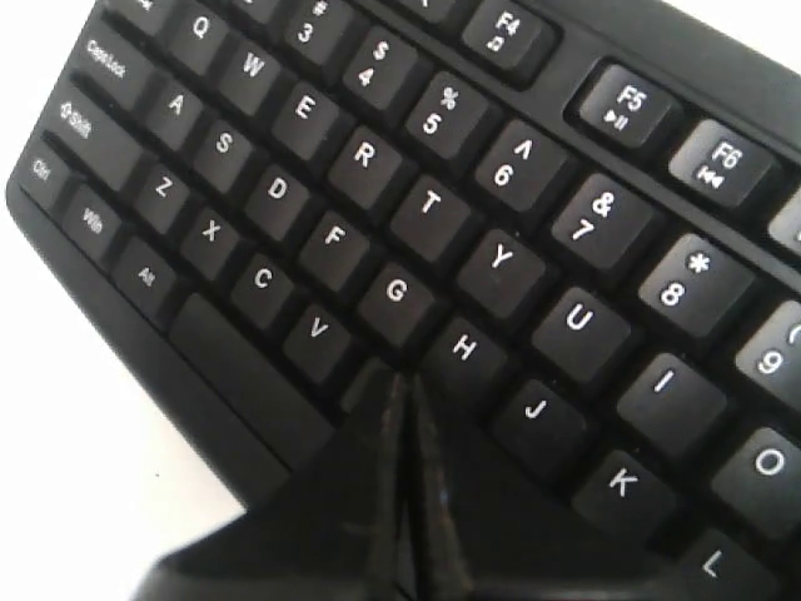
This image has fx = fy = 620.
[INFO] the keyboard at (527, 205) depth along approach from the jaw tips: 0.7 inches
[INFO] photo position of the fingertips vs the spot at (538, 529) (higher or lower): higher
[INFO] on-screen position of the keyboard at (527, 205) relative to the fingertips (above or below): above
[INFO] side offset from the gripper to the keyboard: right: 0.9 inches
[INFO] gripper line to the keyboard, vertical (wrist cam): up: 1.7 inches
